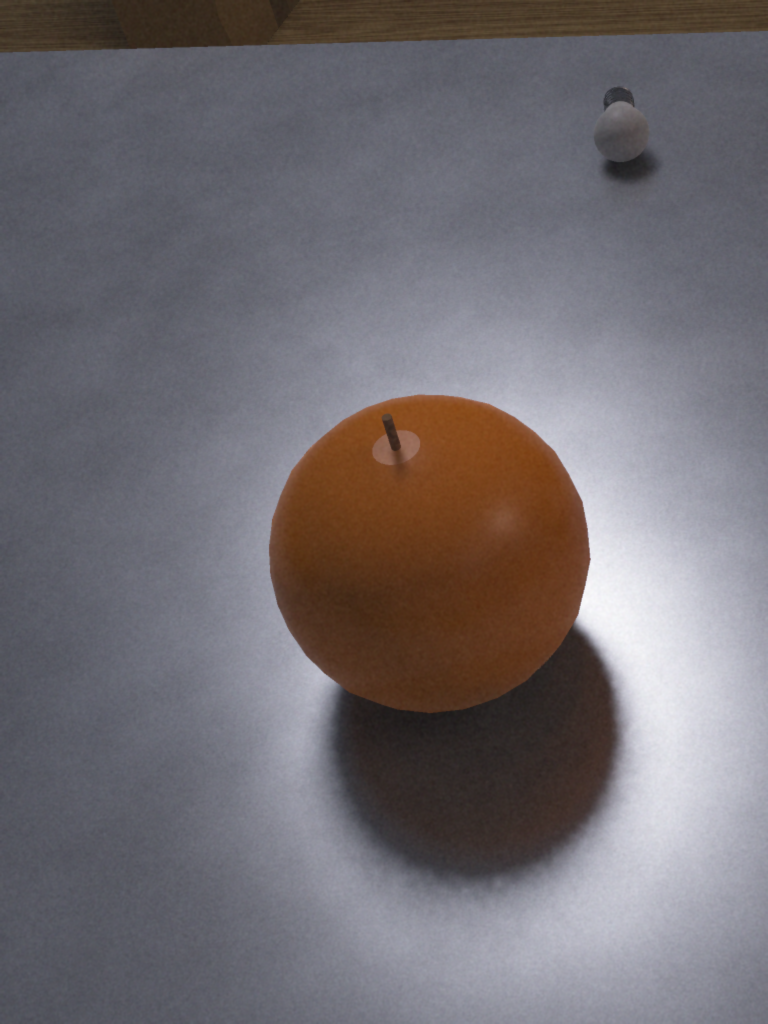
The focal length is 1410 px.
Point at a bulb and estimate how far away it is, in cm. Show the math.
Position in the image: (620, 127)
Endpoints: (599, 118), (648, 133)
Apparent span = √((648 - 599)² + (133 - 118)²) = 51 px
Real span ≈ 1.9 cm
Depth = focal length × real span / apparent span = 1410 × 1.9 / 51 = 52.5 cm
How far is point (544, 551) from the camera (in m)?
0.34
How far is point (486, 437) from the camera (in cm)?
34.9
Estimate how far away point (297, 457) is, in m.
0.47
